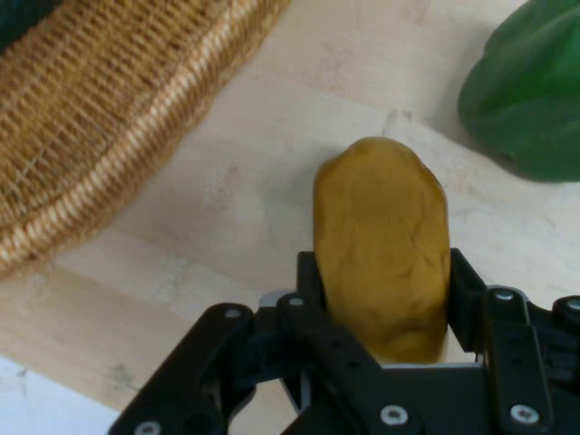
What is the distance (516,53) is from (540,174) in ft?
0.17

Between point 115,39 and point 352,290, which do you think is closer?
point 352,290

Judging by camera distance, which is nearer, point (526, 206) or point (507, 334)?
point (507, 334)

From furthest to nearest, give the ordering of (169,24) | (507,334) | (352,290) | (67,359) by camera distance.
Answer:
(169,24), (67,359), (352,290), (507,334)

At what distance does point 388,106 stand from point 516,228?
7.9cm

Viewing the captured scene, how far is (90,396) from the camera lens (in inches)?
9.03

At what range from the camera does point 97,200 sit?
24.3cm

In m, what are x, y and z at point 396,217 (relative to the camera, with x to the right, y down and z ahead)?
(0.035, 0.000, 0.182)

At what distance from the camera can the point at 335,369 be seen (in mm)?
107

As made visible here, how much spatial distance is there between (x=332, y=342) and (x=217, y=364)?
27mm

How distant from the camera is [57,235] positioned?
241 millimetres

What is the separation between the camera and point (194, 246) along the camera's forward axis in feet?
0.80

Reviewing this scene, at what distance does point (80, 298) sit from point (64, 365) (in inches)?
1.11

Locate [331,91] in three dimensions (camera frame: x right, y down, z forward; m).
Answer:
(0.019, -0.059, 0.259)

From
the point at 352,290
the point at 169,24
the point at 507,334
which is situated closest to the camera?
the point at 507,334

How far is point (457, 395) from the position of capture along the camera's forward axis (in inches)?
4.25

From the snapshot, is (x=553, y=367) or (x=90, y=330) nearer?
(x=553, y=367)

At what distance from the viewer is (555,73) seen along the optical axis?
182 mm

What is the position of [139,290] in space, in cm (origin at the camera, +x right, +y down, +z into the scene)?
(-6.6, 3.2, 24.0)

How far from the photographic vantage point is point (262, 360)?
0.467ft

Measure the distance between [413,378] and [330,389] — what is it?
0.02 metres

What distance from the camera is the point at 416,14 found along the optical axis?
266 mm

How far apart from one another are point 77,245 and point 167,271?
0.04 meters
